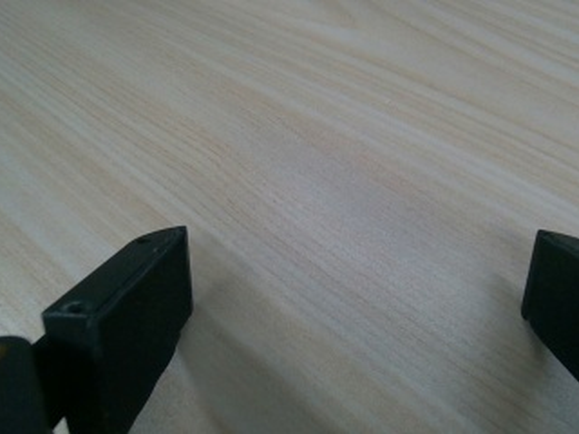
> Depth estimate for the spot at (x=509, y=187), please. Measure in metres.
0.12 metres.
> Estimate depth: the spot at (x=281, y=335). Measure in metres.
I'd estimate 0.10 metres.
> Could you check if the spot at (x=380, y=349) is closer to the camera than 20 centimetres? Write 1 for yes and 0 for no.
1
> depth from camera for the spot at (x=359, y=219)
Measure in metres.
Looks like 0.11 metres.
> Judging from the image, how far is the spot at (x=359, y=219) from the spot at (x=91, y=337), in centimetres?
Estimated: 8 centimetres.
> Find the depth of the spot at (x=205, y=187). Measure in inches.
5 inches from the camera.
